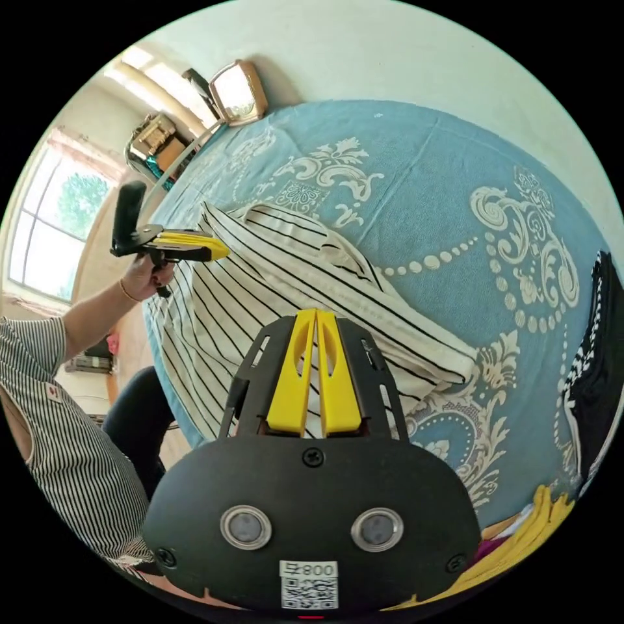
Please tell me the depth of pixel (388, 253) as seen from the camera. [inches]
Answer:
9.3 inches
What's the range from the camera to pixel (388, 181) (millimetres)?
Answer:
256 millimetres
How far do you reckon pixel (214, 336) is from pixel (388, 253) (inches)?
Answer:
12.9 inches
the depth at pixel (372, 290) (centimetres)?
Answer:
21.5 centimetres
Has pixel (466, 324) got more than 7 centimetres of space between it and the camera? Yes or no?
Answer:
yes
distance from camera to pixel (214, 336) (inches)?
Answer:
12.2 inches
